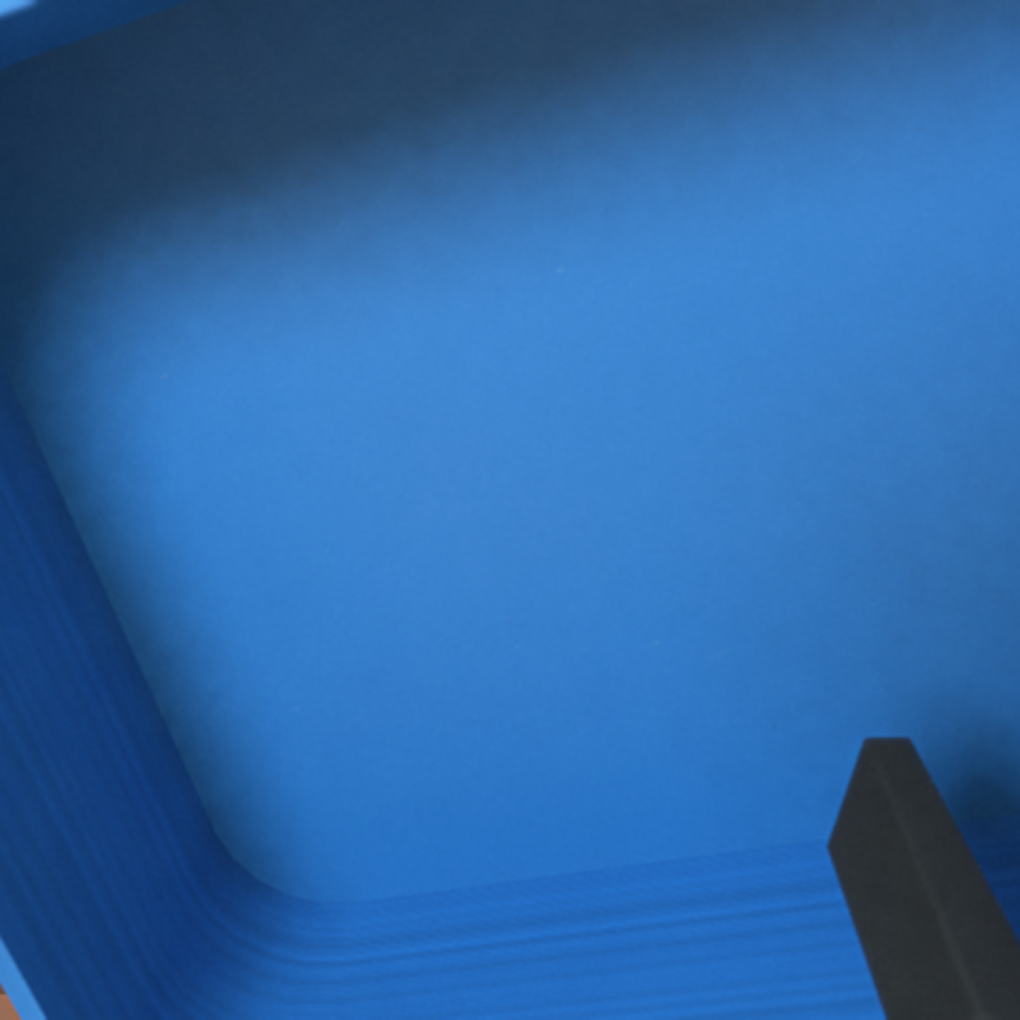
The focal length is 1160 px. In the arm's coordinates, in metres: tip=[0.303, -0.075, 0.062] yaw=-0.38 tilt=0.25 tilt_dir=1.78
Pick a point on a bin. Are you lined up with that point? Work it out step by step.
Bin: at (432, 481)
Going straight down, the gripper lands at: (383, 588)
Offset right in the picture: about 0.006 m
Offset up in the picture: about 0.017 m
Picture right, in the arm's axes = (cos(yaw), sin(yaw)) = (cos(-0.38), sin(-0.38)) = (0.929, -0.371)
Picture up, in the arm's axes = (-sin(yaw), cos(yaw)) = (0.371, 0.929)
Move = offset right * picture right + offset up * picture up = 0.006 * (0.929, -0.371) + 0.017 * (0.371, 0.929) = (0.012, 0.014) m
Goal = tip + move = (0.303, -0.075) + (0.012, 0.014) = (0.315, -0.061) m
Distance to move = sqrt(0.012^2 + 0.014^2) = 0.018 m
Lined up (within 0.02 m)? 0.018 < 0.02, so yes
